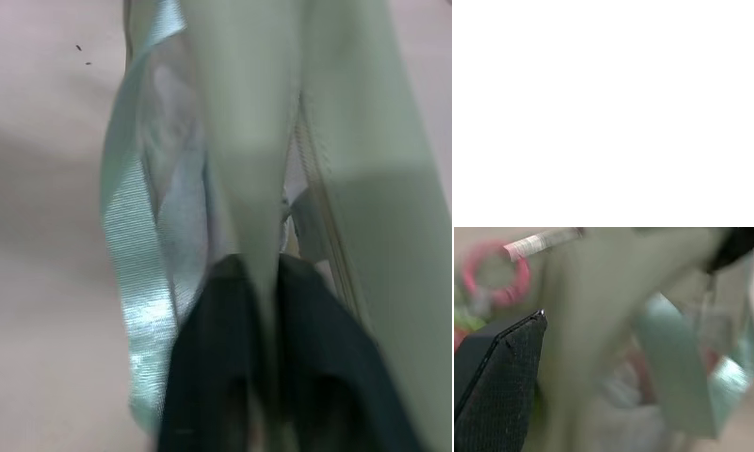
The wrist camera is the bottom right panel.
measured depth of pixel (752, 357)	291 mm.
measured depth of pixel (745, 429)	306 mm.
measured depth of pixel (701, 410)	233 mm.
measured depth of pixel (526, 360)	92 mm.
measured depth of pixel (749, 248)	227 mm.
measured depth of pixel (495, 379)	75 mm.
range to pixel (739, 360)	277 mm.
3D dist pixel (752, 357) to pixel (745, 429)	61 mm.
